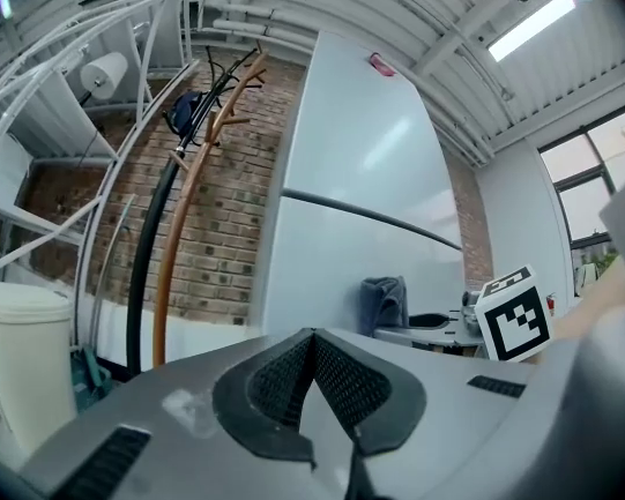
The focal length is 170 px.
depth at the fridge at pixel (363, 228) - 10.2 in
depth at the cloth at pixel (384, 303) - 7.6 in
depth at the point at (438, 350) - 5.7 in
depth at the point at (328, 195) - 9.7 in
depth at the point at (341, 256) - 9.4 in
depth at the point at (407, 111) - 17.3 in
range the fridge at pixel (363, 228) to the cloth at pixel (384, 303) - 4.6 in
